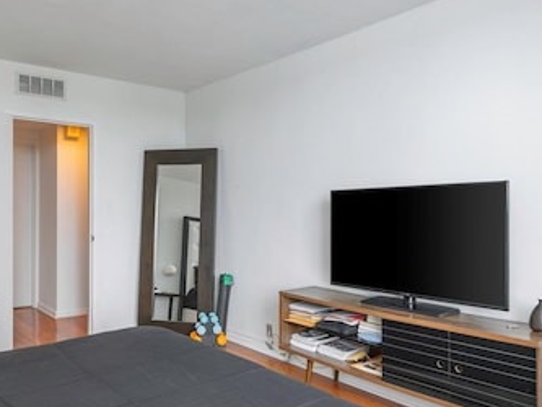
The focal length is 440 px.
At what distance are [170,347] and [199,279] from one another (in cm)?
221

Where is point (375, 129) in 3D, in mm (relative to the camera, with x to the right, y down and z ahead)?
(690, -511, 3344)

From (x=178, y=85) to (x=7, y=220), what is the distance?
2.25 m

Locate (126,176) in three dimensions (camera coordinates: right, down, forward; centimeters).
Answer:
(-151, -28, 442)

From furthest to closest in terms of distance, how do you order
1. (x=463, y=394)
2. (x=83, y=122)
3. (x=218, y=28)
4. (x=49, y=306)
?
1. (x=49, y=306)
2. (x=83, y=122)
3. (x=218, y=28)
4. (x=463, y=394)

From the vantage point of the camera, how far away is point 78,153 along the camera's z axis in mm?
5284

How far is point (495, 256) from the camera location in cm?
262

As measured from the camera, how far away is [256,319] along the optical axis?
162 inches

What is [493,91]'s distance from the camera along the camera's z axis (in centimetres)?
284

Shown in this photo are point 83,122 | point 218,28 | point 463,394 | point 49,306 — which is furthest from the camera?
point 49,306

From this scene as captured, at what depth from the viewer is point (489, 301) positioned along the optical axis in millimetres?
2619

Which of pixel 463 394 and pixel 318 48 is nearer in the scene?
pixel 463 394

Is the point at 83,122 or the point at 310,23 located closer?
the point at 310,23

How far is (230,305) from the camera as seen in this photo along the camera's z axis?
4.37 m

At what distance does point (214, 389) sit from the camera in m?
1.63

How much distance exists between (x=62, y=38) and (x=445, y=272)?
10.1ft

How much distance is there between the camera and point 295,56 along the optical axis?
12.7ft

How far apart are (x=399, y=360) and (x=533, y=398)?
0.65 metres

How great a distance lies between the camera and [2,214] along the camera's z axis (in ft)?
11.2

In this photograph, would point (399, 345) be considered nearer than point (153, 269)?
Yes

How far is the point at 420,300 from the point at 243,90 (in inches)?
96.3

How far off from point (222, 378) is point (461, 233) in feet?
5.50

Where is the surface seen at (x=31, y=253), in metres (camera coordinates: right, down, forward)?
(-3.27, 0.68, 5.55)
